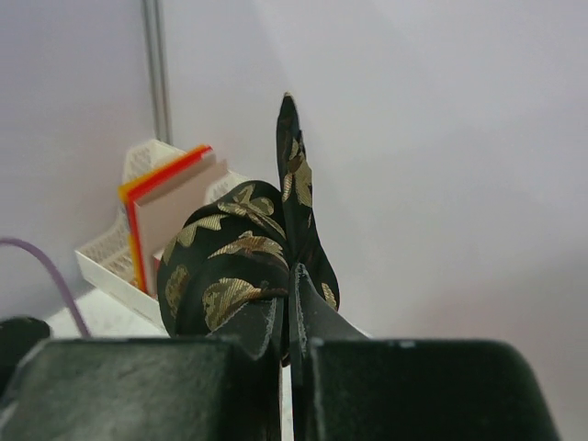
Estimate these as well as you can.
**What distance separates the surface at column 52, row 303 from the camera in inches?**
31.1

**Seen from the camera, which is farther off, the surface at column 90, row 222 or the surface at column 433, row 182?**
surface at column 90, row 222

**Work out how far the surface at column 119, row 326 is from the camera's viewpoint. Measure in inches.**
30.1

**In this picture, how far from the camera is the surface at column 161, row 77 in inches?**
31.3

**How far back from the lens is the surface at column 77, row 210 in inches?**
30.8

